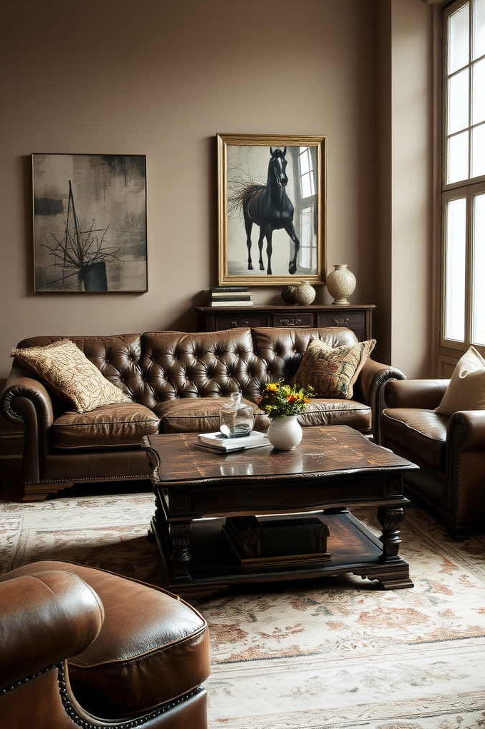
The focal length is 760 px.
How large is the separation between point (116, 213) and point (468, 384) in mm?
2969

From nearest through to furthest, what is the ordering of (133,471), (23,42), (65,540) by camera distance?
(65,540)
(133,471)
(23,42)

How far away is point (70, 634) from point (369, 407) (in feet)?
12.1

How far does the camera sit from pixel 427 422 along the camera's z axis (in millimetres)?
4187

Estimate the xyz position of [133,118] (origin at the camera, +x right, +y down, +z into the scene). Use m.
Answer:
(-0.82, -1.85, 5.65)

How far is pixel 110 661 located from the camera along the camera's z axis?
5.30 ft

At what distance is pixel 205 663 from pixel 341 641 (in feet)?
3.40

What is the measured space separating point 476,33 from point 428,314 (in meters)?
2.09

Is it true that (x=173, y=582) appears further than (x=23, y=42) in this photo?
No

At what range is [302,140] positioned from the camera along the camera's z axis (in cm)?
586

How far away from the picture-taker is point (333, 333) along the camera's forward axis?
5538mm

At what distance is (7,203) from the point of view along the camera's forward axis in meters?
5.55

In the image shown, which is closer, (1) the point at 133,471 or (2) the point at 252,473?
(2) the point at 252,473

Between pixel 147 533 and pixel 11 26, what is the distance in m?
3.85

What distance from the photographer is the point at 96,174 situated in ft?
18.4

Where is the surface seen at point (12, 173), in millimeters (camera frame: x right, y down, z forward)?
(-1688, -1400, 5546)

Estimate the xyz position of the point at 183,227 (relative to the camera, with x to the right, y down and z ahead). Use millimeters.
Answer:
(-452, -1054, 5791)

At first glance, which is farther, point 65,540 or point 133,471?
point 133,471

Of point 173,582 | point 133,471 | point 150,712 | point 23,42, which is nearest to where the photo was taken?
point 150,712

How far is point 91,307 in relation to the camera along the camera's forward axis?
226 inches

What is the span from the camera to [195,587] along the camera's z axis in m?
2.97

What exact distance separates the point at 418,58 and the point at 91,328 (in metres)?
3.26

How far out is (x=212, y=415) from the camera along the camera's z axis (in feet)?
15.4
